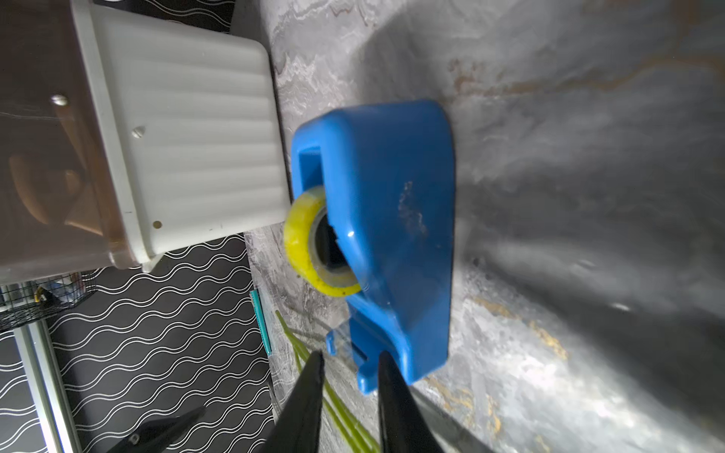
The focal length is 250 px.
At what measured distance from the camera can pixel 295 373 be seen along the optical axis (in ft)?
1.347

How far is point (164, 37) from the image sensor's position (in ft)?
0.639

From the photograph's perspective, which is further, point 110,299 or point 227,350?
point 227,350

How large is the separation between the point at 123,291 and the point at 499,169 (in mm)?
742

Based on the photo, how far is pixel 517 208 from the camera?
0.278 ft

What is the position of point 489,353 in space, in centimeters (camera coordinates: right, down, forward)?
(5.6, 5.0, 10.3)

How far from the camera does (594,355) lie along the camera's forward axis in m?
0.074

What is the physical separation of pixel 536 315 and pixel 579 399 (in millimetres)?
25

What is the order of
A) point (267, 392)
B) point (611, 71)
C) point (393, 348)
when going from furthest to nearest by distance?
point (267, 392) → point (393, 348) → point (611, 71)

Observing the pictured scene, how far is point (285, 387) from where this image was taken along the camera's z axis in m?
0.511

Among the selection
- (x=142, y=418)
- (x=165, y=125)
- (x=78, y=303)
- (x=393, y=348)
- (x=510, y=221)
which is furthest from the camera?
(x=142, y=418)

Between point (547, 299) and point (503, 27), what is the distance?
81 millimetres

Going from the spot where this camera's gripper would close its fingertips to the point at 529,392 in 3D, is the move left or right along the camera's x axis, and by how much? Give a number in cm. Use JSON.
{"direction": "right", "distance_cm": 6.5}

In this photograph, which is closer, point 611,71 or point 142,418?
point 611,71

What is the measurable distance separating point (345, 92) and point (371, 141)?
0.284 ft

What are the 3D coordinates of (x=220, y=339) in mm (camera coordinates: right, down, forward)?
(-342, 287, 662)

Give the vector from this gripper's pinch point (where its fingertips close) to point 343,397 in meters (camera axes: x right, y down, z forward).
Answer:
(-0.008, 0.110, 0.154)

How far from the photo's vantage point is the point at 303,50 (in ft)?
0.619

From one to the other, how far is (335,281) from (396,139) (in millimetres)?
55

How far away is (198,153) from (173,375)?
0.637m

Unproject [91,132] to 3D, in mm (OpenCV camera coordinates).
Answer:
(-181, -58, 176)

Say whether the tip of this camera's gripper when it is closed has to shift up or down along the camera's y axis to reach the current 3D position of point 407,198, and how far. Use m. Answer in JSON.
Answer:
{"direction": "up", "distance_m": 0.059}

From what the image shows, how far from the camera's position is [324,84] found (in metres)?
0.173

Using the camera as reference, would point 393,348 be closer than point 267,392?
Yes

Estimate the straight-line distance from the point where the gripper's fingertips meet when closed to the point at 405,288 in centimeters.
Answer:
3.4

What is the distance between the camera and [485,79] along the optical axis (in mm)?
86

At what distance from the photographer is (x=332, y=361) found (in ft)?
0.847
